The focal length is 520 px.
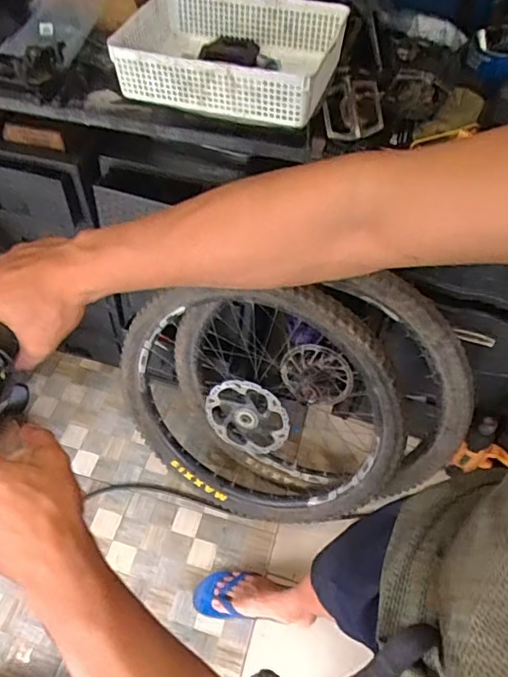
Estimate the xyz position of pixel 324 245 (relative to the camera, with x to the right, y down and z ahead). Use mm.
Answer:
(47, -63, 354)

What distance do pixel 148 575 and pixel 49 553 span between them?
1.04 meters

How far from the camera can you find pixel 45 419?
5.060 feet

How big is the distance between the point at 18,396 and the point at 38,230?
877 mm

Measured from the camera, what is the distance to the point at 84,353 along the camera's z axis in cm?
163.8

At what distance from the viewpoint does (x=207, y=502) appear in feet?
4.52

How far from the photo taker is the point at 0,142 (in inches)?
42.64

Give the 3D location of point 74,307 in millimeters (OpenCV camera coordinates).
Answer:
(-152, -26, 435)

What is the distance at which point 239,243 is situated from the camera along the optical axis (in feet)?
1.21

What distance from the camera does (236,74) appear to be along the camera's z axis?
75.0 centimetres

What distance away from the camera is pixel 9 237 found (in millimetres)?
1249

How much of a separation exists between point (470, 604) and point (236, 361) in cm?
98.2

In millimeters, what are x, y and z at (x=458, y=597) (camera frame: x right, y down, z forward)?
(126, 160, 328)

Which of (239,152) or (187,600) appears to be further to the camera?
(187,600)

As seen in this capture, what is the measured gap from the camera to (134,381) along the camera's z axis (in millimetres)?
1280

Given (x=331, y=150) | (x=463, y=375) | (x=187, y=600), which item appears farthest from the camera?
(x=187, y=600)

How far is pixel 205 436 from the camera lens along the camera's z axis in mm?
1503

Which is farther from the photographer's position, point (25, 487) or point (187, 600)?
point (187, 600)

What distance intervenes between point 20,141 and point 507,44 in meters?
0.96

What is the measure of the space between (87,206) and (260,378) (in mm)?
558

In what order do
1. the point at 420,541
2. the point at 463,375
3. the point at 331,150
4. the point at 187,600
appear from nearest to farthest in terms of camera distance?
the point at 420,541, the point at 331,150, the point at 463,375, the point at 187,600

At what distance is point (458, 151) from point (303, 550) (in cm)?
118.8

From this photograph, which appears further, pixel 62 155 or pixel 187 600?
pixel 187 600
